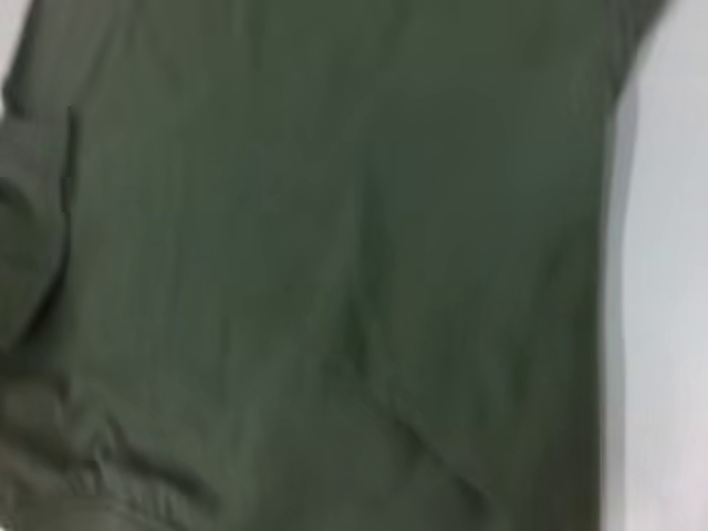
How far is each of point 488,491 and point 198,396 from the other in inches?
6.57

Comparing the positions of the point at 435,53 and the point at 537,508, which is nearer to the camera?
the point at 537,508

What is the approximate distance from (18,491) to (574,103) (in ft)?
1.282

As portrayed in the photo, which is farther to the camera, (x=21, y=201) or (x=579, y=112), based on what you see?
(x=21, y=201)

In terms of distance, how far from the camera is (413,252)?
29.4 centimetres

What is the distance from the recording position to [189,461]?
0.346 meters

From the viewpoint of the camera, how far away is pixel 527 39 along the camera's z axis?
0.284m

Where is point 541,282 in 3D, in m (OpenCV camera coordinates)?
(0.070, 0.006, 0.258)

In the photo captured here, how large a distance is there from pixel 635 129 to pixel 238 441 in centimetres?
22.5

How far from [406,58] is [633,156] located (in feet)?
0.405

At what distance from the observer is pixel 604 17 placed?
26.6 centimetres

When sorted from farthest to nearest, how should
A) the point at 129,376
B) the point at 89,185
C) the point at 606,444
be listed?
the point at 89,185 → the point at 129,376 → the point at 606,444

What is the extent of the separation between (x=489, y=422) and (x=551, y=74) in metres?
0.142

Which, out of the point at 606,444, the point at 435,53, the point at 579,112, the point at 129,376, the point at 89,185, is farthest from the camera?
the point at 89,185

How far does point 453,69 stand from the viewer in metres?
0.305

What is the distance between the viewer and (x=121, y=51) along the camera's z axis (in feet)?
1.554

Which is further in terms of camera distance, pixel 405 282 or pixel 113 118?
pixel 113 118

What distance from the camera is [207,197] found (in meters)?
0.383

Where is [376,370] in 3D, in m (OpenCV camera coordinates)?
(0.007, 0.045, 0.292)

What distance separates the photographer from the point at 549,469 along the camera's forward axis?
240 millimetres

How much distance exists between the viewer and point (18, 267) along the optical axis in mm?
472

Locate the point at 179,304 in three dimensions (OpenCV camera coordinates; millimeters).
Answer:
(-101, 21, 376)

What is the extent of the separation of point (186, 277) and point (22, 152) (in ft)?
0.704
